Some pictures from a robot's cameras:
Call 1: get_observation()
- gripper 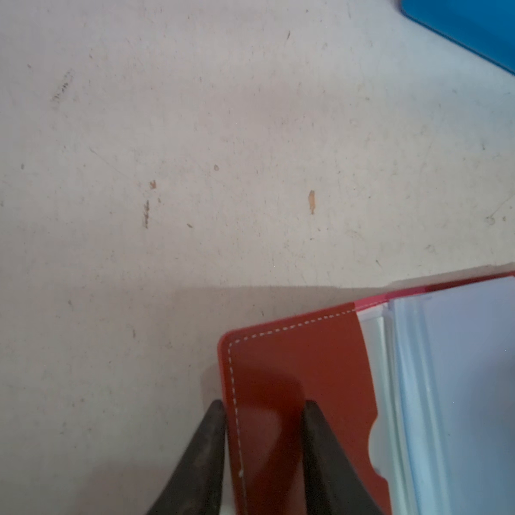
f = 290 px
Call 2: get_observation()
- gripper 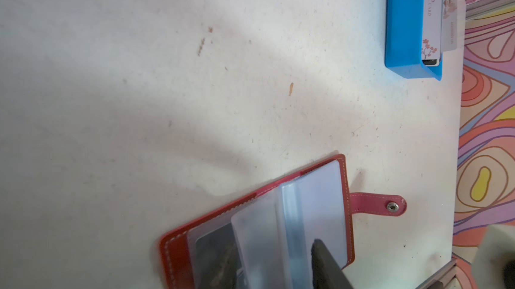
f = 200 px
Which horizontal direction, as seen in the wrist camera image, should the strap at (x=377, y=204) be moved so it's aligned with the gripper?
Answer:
left
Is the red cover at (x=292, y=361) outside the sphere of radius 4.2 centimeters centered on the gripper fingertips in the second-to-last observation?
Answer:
No
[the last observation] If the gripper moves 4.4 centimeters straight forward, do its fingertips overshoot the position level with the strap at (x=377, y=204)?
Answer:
No
